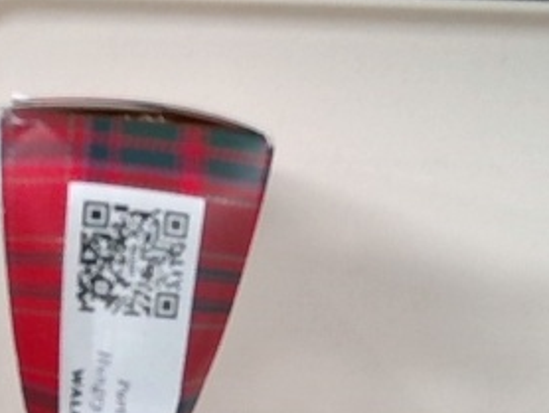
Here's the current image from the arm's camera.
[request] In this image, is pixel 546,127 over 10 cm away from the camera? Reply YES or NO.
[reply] YES
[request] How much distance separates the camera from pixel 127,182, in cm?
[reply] Close to 10.5 cm.
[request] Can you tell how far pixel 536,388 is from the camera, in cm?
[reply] Pixel 536,388 sits about 27.1 cm away.
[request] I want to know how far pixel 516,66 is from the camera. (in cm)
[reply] Roughly 25.9 cm.
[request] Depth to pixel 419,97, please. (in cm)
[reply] Somewhere near 25.4 cm.
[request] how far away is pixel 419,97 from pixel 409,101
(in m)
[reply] Around 0.003 m, point to point.
